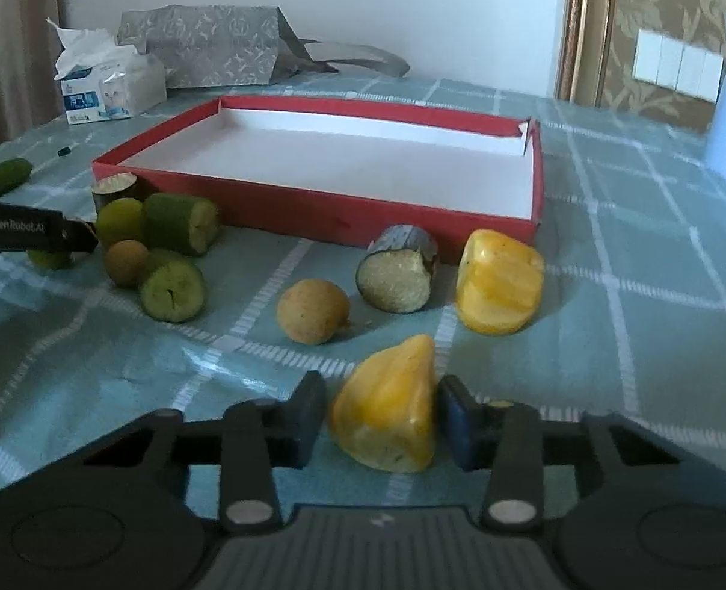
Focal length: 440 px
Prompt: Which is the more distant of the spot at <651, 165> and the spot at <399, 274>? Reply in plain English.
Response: Comparing the spot at <399, 274> and the spot at <651, 165>, the more distant object is the spot at <651, 165>.

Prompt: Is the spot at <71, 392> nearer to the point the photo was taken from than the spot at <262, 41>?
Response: yes

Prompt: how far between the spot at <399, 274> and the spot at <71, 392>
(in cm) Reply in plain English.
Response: Straight-line distance, the spot at <399, 274> to the spot at <71, 392>: 15.8 centimetres.

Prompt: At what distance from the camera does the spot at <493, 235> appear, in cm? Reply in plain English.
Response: The distance from the camera to the spot at <493, 235> is 19.1 centimetres.

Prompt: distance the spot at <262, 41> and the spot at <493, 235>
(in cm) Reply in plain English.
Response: The Euclidean distance from the spot at <262, 41> to the spot at <493, 235> measures 52.3 centimetres.

